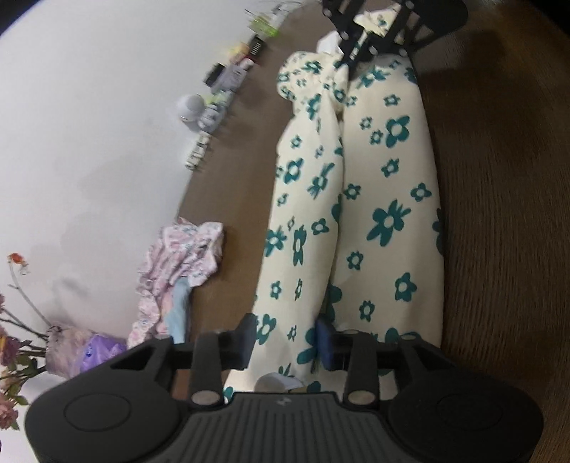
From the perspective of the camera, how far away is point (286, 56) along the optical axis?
44.7 centimetres

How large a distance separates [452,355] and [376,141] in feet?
0.520

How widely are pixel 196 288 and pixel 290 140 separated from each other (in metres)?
0.248

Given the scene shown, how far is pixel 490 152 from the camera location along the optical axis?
117 mm

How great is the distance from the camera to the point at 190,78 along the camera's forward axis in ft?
2.114

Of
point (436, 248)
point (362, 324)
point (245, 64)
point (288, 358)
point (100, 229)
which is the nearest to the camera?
point (436, 248)

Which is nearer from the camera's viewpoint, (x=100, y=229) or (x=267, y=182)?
(x=267, y=182)

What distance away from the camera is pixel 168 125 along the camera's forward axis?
24.58 inches

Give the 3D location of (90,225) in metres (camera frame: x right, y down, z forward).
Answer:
(-0.474, -0.078, 0.519)

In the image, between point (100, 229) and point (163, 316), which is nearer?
point (163, 316)

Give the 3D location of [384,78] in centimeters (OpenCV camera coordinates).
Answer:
(8.9, -16.1, 18.5)

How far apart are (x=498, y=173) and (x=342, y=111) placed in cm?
15.5

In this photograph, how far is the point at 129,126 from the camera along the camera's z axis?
556 mm

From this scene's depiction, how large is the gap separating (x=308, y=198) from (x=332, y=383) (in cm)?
14.0

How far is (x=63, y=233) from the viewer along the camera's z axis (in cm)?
47.3

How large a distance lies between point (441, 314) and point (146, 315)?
18.67 inches

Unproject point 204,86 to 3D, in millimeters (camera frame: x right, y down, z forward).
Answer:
(-251, -535, 676)

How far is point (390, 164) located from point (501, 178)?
80 mm

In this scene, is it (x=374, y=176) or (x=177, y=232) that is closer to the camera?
(x=374, y=176)

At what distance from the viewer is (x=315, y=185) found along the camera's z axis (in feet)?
0.686

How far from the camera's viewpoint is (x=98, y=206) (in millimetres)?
528

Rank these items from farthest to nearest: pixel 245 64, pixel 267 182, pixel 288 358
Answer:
pixel 245 64, pixel 267 182, pixel 288 358

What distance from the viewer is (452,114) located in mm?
142
